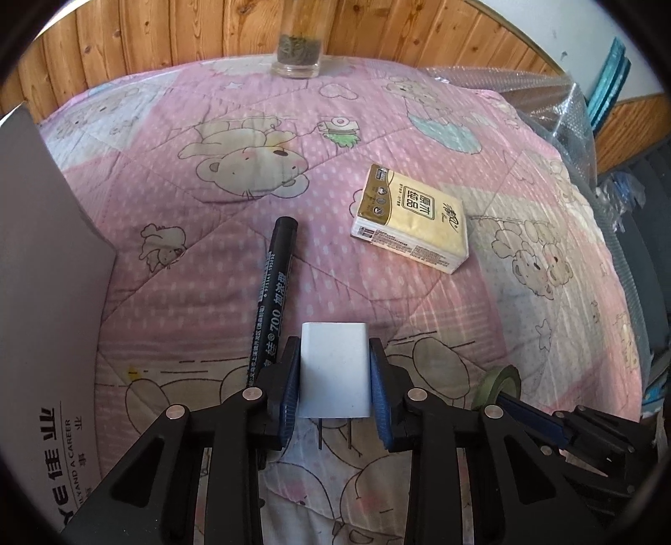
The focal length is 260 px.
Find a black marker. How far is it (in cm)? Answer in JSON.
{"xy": [275, 285], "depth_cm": 12.5}
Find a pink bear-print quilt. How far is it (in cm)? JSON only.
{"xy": [210, 126], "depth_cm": 18.8}
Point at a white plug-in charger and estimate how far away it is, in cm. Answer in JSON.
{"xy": [334, 377], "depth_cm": 10.0}
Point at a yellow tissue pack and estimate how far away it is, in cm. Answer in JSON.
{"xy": [413, 218], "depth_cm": 14.4}
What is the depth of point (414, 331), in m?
0.140
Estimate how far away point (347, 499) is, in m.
0.094
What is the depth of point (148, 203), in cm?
14.3
